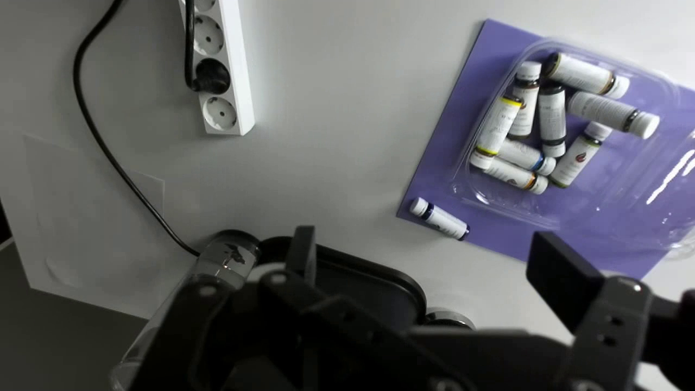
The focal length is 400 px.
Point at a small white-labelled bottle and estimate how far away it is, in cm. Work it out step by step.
Pixel: (440, 220)
Endpoints: (411, 204), (466, 235)
Span in pixels = sqrt((466 - 411)**2 + (235 - 204)**2) = 63 px
Real span ~ 8.1 cm
Distance from the camera = focal length * real span / span in pixels = 400 * 8.1 / 63 = 51.4 cm
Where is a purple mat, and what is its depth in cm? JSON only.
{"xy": [434, 168], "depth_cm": 48.3}
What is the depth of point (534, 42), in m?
0.396
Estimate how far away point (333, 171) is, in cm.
51.2
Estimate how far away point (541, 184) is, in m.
0.451
